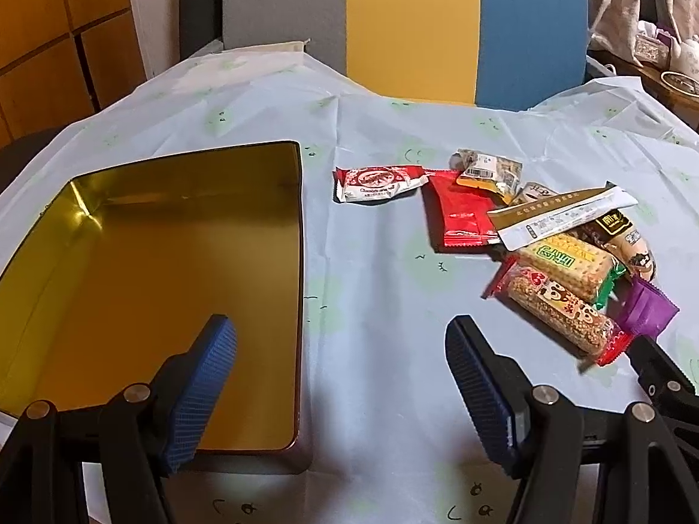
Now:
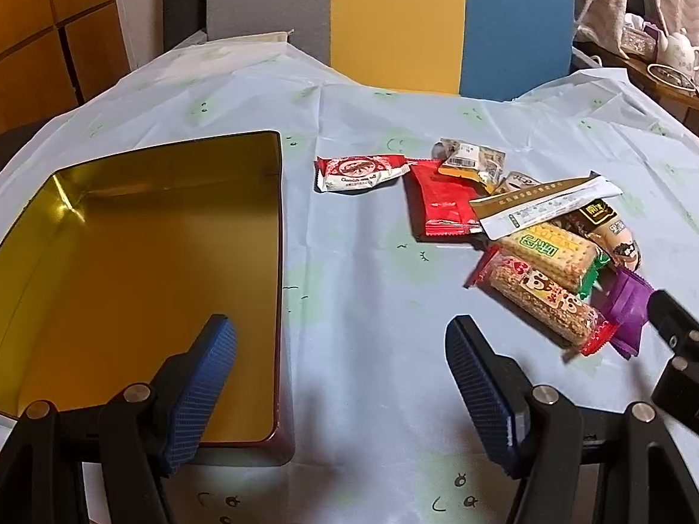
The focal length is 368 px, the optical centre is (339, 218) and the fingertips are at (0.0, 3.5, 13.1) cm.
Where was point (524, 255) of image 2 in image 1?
[541, 265]
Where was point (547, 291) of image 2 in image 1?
[564, 302]
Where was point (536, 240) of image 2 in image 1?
[553, 251]
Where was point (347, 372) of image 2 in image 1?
[365, 381]
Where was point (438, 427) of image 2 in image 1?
[455, 437]
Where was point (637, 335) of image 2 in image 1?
[651, 345]
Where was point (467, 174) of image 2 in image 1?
[485, 185]
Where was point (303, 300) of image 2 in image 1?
[323, 310]
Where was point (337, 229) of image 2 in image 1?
[356, 239]
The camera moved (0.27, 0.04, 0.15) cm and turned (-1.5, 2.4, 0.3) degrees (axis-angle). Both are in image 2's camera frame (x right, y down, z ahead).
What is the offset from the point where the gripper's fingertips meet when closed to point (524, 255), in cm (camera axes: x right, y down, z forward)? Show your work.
Match in image 1: (541, 265)
Lens distortion: too large to triangulate
Depth ~ 25.8 cm
Right of the camera ~ 14.3 cm
Down from the camera ~ 2.9 cm
From the fingertips = (right, down, depth) - fingertips = (14.3, 2.9, 25.8) - (0.0, 3.5, 13.1) = (14.3, -0.6, 12.7) cm
Is that point where the fingertips would close? no
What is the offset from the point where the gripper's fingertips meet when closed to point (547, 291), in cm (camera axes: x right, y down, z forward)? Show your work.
Match in image 1: (564, 302)
Lens distortion: too large to triangulate
Depth ~ 22.7 cm
Right of the camera ~ 14.7 cm
Down from the camera ~ 5.2 cm
From the fingertips = (right, down, depth) - fingertips = (14.7, 5.2, 22.7) - (0.0, 3.5, 13.1) = (14.7, 1.7, 9.6) cm
Is that point where the fingertips would close? no
